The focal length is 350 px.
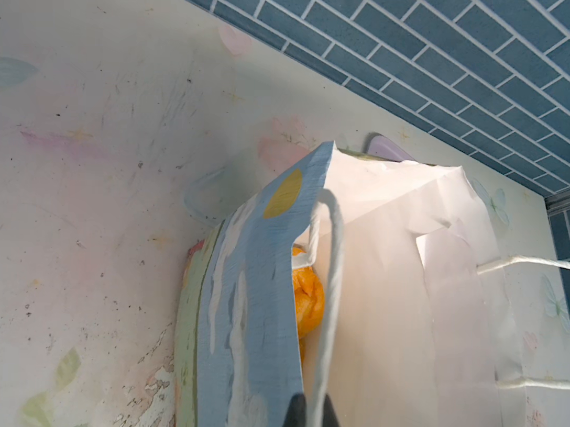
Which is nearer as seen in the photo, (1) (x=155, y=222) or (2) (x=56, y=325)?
(2) (x=56, y=325)

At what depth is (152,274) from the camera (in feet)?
1.258

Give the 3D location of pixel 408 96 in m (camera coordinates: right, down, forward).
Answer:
(0.229, -0.201, 0.631)

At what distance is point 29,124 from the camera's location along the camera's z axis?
15.00 inches

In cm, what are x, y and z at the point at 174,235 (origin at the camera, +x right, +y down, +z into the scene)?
(-12.2, 2.3, 40.6)

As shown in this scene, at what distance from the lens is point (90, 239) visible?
0.370m

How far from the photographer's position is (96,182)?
39.0 centimetres

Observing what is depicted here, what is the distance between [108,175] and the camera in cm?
39.7

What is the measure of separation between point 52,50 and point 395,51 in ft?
1.534

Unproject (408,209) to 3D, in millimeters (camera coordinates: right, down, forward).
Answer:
(84, -2, 232)

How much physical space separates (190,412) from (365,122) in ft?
1.672

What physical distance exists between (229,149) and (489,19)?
412 mm

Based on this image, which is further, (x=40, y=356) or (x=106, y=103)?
(x=106, y=103)

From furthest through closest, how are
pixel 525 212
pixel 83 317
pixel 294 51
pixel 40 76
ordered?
pixel 525 212 → pixel 294 51 → pixel 40 76 → pixel 83 317

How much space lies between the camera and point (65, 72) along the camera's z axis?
1.360ft

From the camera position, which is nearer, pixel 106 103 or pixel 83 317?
pixel 83 317

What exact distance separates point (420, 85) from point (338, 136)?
189mm

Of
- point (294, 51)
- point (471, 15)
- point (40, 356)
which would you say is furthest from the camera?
point (294, 51)

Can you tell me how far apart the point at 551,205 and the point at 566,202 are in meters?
0.032

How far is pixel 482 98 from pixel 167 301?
0.605 m

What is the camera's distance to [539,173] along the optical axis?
0.782 meters

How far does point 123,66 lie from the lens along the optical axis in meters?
0.448

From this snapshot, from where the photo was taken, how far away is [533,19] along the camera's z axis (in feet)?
1.559
